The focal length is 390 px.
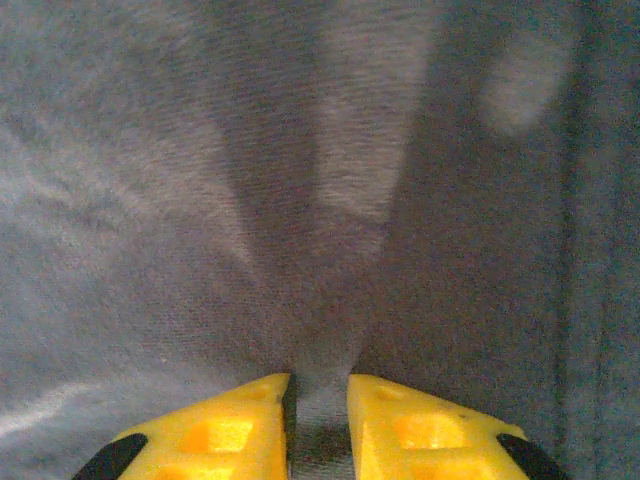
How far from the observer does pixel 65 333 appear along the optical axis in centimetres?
11.0

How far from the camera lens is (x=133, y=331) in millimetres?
102

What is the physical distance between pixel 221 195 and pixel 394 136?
36 mm

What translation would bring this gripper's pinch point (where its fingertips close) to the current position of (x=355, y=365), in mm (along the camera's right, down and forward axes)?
(8, -7, -3)

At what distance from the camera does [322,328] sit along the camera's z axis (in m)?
0.087

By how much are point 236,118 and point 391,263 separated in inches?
1.56

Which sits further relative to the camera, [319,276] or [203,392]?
[203,392]

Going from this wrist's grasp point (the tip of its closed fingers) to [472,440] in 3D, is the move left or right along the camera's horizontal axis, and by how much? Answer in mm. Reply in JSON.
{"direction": "right", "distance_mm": 23}

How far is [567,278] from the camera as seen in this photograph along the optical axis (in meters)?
0.068

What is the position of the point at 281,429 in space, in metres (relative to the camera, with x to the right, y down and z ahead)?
(-0.007, 0.033, 0.070)

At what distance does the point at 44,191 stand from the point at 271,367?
2.62 inches

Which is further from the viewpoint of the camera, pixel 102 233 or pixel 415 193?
pixel 102 233

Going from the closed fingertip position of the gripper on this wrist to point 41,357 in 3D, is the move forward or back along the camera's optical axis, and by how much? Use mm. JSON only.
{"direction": "forward", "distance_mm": 22}

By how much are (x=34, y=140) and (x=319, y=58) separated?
0.064 m

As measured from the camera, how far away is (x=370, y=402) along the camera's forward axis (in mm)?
74

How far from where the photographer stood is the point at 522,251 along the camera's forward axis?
0.225 ft

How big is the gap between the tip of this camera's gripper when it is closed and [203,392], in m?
0.035

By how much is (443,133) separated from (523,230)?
0.071ft

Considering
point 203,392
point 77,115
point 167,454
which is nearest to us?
point 167,454

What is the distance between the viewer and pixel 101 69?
7.4 cm

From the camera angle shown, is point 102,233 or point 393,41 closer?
point 393,41

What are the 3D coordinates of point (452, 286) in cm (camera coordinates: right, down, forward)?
(2.5, 0.8, 7.5)

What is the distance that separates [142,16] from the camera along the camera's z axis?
6.8 cm

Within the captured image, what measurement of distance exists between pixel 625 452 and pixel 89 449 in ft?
0.487

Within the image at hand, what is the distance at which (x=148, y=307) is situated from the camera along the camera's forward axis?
0.097 meters

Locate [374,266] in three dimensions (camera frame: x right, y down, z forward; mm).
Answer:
(11, 4, 78)

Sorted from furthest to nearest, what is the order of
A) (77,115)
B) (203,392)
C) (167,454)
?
1. (203,392)
2. (77,115)
3. (167,454)
